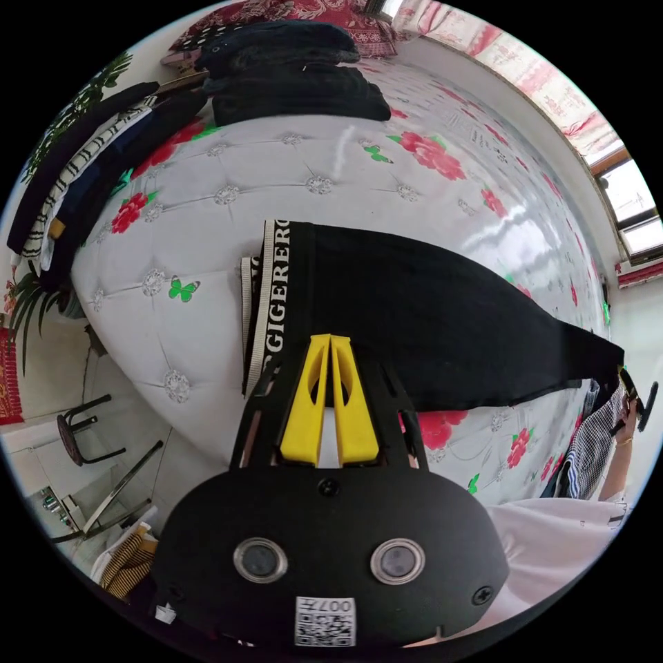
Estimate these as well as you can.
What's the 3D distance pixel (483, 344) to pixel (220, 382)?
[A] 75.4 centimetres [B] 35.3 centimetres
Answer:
[B]
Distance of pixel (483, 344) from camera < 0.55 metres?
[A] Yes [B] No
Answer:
[A]
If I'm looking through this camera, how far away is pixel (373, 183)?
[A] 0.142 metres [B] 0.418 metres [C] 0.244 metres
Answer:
[C]
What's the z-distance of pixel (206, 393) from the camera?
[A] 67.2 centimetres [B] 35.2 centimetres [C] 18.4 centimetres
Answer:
[C]
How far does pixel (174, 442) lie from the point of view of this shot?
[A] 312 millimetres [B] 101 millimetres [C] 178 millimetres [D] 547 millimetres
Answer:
[C]
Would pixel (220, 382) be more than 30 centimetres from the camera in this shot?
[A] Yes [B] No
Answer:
[B]
